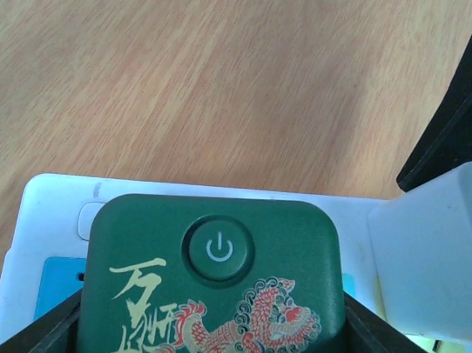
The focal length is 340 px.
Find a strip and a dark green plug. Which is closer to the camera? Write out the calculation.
Strip: at (46, 232), depth ≈ 11.6 cm
Dark green plug: at (212, 276), depth ≈ 7.0 cm
Compare the depths: 7.0 < 11.6
Closer to the camera: dark green plug
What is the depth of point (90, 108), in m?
0.177
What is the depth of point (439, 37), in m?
0.216
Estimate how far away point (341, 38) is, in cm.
20.8
